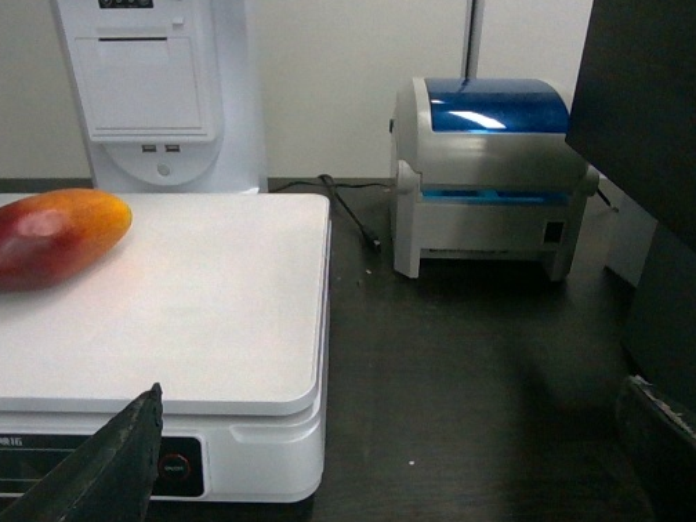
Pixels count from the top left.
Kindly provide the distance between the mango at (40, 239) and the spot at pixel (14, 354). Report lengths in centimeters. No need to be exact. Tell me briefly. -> Roughly 8cm in a straight line.
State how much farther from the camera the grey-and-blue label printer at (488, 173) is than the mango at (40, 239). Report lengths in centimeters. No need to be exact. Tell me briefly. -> Close to 17cm.
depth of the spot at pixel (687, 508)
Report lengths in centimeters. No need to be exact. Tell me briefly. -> I'd say 8cm.
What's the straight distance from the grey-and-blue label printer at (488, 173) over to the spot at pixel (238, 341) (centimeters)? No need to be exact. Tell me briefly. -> Best guess: 30cm.
